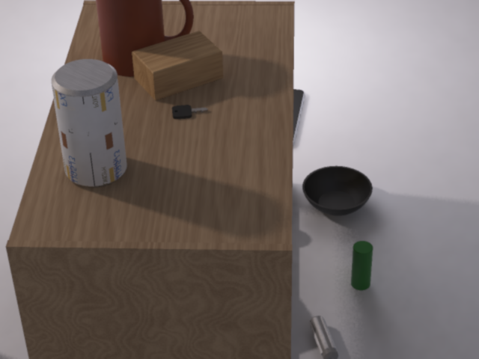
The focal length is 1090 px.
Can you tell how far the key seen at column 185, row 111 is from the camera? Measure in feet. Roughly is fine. 4 ft.
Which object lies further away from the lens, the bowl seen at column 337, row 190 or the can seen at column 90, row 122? The bowl.
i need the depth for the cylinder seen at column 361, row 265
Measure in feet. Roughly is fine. 5 ft.
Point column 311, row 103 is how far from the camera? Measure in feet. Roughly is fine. 6 ft.
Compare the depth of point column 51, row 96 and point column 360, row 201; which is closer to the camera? Point column 360, row 201.
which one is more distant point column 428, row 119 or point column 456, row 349 Point column 428, row 119.
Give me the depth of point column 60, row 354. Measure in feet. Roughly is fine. 4 ft.
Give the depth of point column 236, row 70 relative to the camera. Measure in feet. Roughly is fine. 4 ft.
